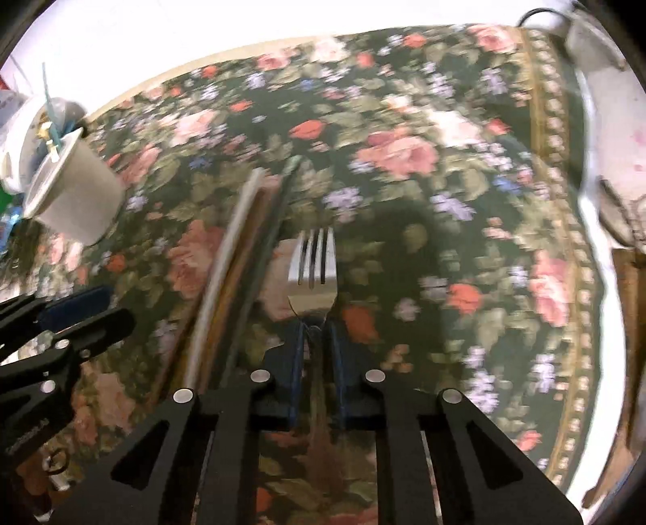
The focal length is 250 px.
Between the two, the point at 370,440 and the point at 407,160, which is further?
the point at 407,160

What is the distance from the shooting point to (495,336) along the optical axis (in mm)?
116

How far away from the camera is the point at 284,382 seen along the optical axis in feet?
0.249

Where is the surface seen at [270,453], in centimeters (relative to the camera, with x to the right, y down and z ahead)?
(-2.6, 10.9, 11.4)

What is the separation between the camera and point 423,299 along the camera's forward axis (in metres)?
0.125

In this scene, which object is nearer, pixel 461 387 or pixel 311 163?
pixel 461 387

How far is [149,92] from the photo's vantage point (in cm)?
24.8

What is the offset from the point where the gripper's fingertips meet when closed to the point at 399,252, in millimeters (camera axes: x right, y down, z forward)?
(46, -45, 6)

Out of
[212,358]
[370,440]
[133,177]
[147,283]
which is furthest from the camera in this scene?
[133,177]

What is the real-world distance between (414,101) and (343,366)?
237mm

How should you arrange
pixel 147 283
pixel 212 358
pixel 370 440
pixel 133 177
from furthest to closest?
1. pixel 133 177
2. pixel 147 283
3. pixel 212 358
4. pixel 370 440

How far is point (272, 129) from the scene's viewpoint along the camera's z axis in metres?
0.190

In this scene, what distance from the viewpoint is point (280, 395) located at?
0.071 m

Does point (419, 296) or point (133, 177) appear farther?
point (133, 177)

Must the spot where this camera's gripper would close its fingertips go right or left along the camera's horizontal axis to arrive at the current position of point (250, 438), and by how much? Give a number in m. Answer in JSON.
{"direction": "left", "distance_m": 0.019}

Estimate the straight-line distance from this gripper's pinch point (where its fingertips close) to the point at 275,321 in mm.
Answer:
27

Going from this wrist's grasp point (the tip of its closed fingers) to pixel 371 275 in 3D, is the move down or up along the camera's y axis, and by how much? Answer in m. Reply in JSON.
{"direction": "up", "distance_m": 0.032}

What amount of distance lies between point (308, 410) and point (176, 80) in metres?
0.416

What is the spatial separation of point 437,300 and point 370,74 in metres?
0.242

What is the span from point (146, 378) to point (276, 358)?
4.93 inches

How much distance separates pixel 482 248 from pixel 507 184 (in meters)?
0.077

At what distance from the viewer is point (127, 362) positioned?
0.459 ft

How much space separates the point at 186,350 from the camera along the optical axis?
0.138m

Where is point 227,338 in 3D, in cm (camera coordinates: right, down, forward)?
(-5.2, 4.2, 13.8)

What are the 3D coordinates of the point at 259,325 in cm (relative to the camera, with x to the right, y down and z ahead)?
(-3.3, 3.4, 14.0)

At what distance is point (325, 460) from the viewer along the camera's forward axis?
0.355 ft

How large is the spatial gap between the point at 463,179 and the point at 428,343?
4.79 inches
